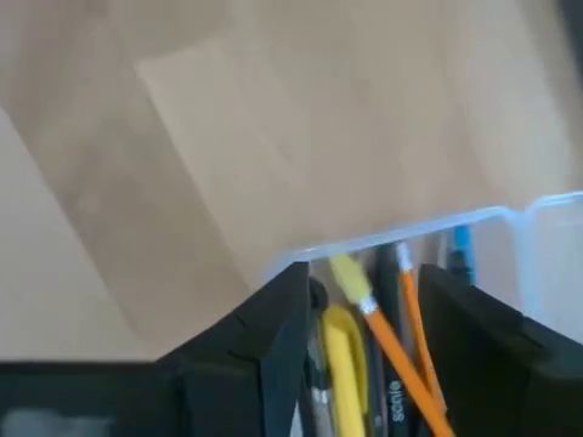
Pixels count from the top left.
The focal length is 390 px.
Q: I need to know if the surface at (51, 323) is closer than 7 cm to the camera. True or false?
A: False.
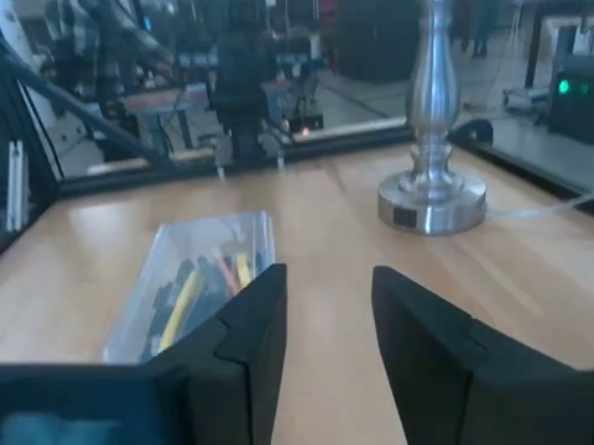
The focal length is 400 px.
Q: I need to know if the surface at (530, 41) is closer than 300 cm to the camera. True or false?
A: False.
